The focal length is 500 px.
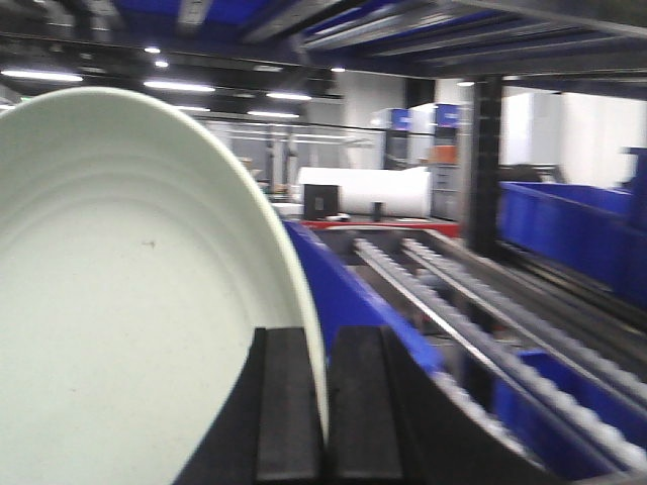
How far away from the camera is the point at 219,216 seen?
0.510 ft

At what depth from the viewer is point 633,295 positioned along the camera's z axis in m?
0.92

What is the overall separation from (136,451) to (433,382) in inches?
4.70

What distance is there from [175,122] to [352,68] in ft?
3.40

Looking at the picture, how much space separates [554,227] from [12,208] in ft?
3.68

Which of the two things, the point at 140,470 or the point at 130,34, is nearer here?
the point at 140,470

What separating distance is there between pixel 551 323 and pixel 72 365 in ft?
2.99

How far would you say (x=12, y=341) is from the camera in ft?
0.60

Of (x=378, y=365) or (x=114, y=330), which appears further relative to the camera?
(x=114, y=330)

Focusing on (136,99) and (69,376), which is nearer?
(136,99)

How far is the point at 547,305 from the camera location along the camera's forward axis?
3.218 feet

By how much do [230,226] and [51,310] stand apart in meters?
0.08

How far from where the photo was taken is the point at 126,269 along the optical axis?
172 millimetres

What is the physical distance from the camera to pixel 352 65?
1.12 meters

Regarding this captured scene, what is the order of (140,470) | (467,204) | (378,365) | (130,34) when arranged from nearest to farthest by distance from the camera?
(378,365), (140,470), (130,34), (467,204)

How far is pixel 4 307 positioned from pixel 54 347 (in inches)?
0.99

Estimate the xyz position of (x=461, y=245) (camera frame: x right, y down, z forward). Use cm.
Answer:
(35.5, 4.8, 130.4)

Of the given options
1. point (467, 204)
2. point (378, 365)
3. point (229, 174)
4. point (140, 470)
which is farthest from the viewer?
point (467, 204)

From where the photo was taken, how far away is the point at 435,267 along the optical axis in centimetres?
130.7

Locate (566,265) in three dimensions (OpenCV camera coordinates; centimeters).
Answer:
(53.1, 8.5, 110.9)

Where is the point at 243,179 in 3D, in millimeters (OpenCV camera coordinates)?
(-22, -13, 136)

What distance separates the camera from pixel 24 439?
17.6cm

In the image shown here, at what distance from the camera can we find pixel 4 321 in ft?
0.60
